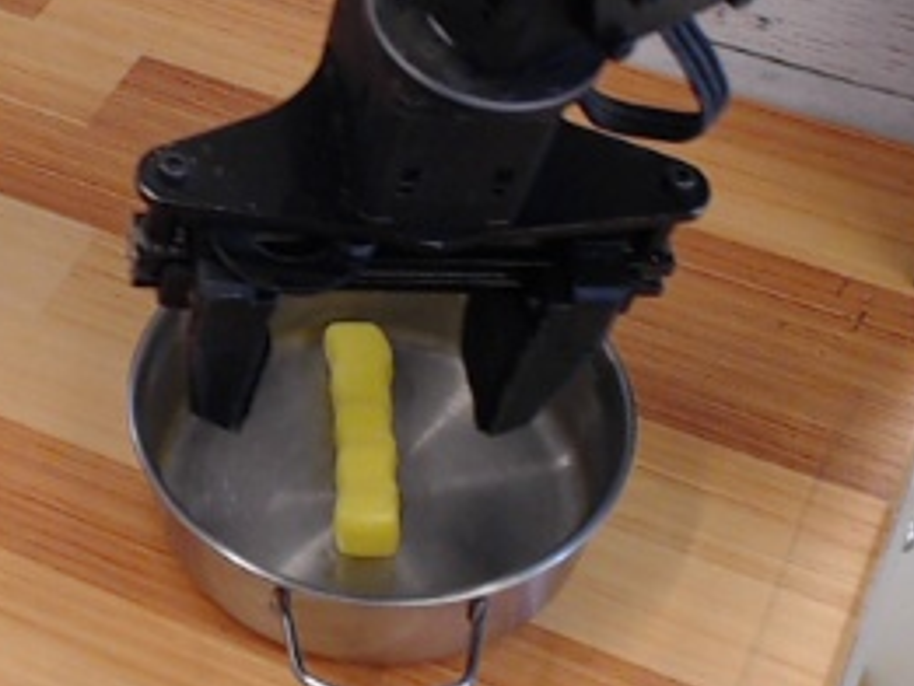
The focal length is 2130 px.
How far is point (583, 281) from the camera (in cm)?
38.3
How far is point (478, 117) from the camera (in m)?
0.329
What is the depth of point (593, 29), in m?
0.320
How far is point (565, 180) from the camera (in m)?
0.377
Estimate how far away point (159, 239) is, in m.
0.377
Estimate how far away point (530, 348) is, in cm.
39.8
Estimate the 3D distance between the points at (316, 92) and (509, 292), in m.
0.054
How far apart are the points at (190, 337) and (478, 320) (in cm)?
7.4
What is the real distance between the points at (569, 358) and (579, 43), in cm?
8.6
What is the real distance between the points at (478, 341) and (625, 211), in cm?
6.3
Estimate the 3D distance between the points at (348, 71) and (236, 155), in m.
0.025
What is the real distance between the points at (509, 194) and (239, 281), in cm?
4.9
